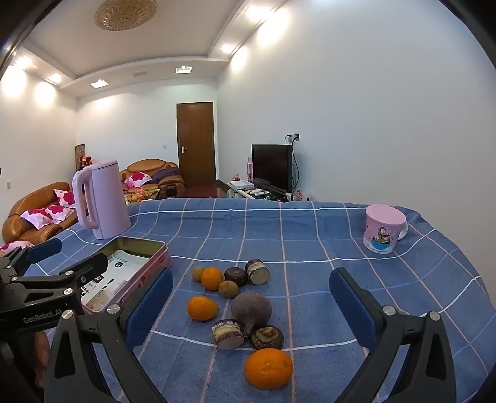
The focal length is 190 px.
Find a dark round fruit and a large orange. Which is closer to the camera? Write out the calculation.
Dark round fruit: pixel (236, 274), depth ≈ 29.0 cm
Large orange: pixel (269, 367), depth ≈ 13.2 cm
Depths: 13.2 < 29.0
Answer: large orange
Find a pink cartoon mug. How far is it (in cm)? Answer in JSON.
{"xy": [386, 225], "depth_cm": 31.8}
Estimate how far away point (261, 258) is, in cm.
36.6
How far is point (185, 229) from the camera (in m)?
0.485
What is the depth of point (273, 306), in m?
0.248
